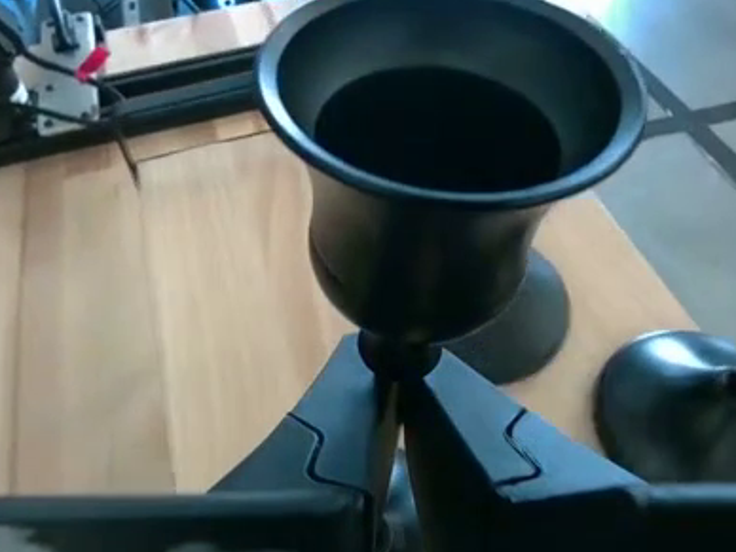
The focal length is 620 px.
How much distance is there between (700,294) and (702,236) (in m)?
0.196

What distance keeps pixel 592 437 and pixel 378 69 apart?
0.163m

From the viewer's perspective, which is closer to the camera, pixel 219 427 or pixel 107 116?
pixel 219 427

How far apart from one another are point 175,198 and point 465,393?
0.748 ft

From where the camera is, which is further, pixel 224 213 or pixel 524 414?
pixel 224 213

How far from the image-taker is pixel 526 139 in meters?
0.091

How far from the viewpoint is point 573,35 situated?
0.082 meters

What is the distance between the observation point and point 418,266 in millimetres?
73

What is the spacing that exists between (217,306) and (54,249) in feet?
0.918

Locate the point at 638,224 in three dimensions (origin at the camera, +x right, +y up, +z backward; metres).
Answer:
(0.698, 0.133, -1.624)

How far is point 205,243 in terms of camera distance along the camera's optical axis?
0.867ft

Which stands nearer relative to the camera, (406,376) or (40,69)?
(406,376)

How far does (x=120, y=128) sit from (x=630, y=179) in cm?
153.4

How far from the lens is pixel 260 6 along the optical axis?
0.653 meters

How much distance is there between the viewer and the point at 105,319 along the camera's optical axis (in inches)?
16.43

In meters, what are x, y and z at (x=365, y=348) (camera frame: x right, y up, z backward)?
(-0.001, -0.011, -0.095)

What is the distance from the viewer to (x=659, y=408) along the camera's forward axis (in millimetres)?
199

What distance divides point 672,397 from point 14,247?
45.4cm

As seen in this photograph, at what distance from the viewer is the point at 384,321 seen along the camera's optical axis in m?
0.083

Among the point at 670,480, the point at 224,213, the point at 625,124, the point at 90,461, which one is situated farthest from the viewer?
the point at 90,461

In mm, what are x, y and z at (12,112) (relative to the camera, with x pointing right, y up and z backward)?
(-293, 135, -492)

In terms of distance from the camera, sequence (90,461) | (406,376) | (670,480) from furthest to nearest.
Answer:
(90,461) → (670,480) → (406,376)

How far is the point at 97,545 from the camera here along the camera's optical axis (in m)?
0.033
